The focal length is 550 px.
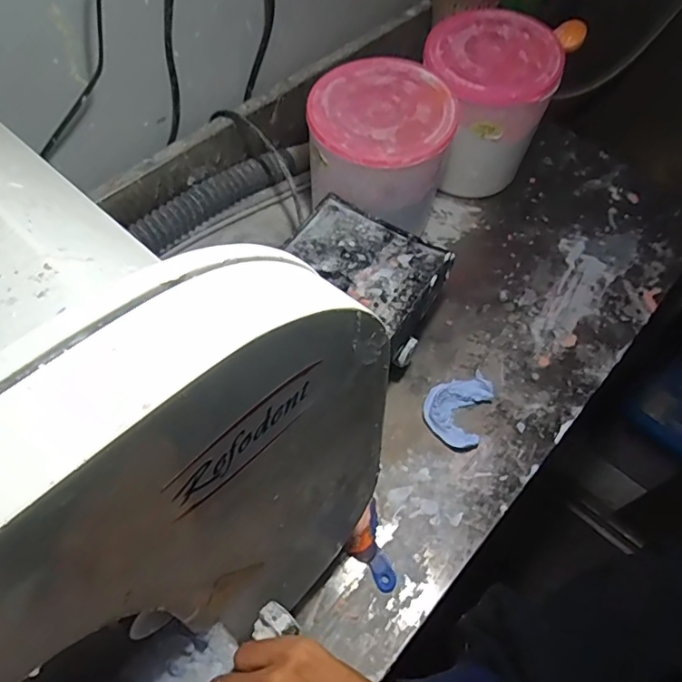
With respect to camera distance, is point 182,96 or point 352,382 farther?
point 182,96

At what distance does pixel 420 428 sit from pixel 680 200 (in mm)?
498

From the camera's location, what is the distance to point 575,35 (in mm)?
640

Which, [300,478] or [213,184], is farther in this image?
[213,184]

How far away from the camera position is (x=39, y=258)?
0.755ft

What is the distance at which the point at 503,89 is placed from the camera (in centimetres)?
60.6

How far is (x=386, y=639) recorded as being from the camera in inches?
17.84

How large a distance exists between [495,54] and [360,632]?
615 millimetres

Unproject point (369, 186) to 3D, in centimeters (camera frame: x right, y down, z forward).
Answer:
(3.0, -16.2, 57.4)

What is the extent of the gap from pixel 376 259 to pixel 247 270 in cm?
37.4

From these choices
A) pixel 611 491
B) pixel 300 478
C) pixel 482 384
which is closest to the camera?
pixel 300 478

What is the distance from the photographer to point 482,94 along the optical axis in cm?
60.5

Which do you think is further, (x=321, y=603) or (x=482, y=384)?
(x=482, y=384)

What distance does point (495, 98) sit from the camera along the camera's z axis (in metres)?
0.602

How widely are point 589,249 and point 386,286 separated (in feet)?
1.038

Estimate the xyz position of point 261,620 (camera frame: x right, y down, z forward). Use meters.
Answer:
(-0.045, 0.159, 0.309)

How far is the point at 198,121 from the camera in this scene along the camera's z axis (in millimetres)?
640

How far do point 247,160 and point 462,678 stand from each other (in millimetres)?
600

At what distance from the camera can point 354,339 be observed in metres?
0.226

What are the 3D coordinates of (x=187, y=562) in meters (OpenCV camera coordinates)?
(-0.066, 0.095, 0.234)

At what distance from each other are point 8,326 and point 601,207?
738mm

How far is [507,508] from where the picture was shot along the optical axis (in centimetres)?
51.6

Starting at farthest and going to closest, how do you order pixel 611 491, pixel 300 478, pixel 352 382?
pixel 611 491, pixel 300 478, pixel 352 382
